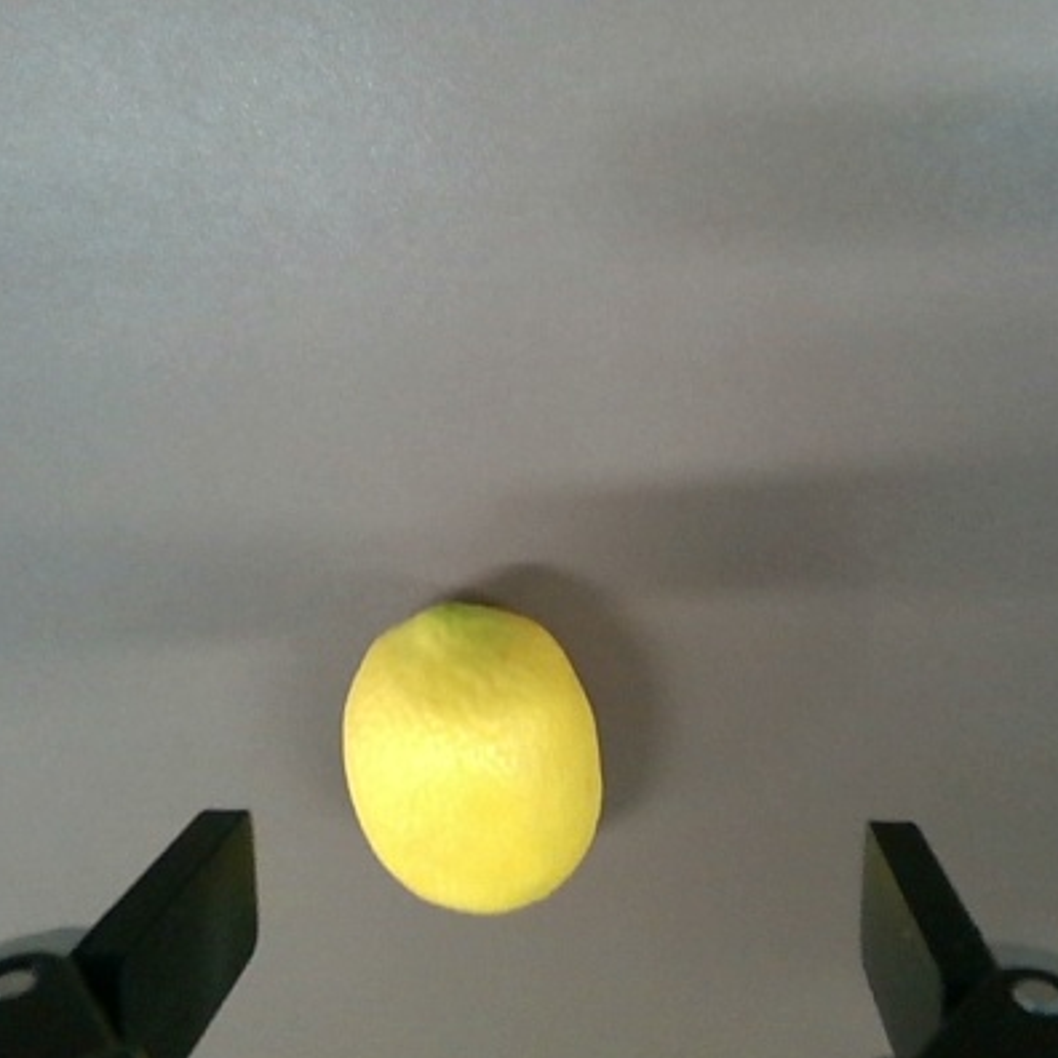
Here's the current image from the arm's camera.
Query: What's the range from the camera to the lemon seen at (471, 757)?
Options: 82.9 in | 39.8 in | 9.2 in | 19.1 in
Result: 9.2 in
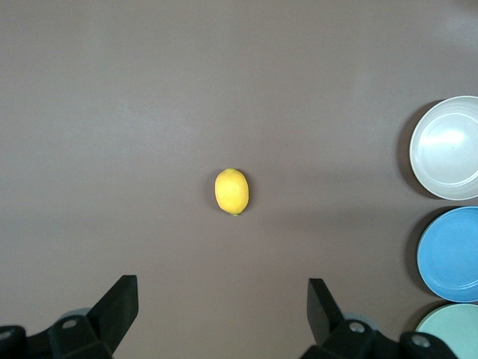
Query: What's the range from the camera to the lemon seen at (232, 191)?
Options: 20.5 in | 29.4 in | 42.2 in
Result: 20.5 in
